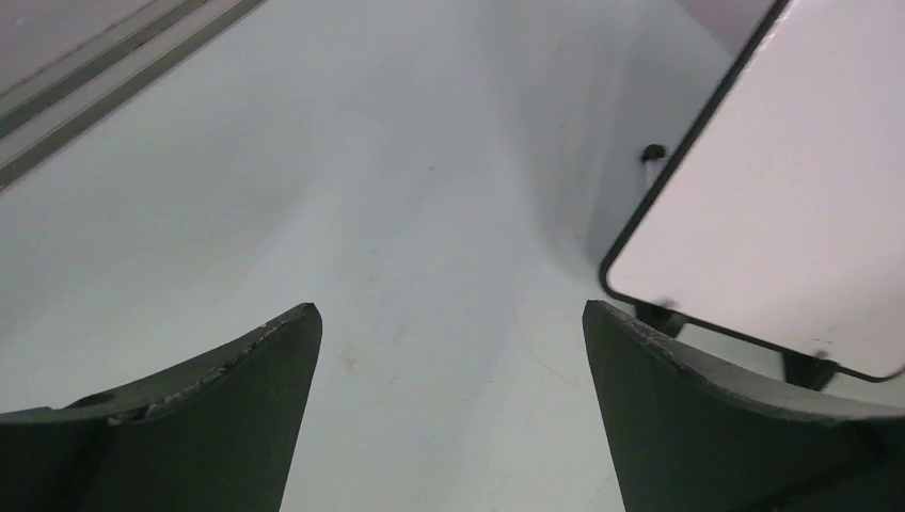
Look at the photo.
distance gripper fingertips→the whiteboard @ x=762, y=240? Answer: About 23.7 centimeters straight-line.
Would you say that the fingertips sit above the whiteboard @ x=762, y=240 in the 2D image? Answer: No.
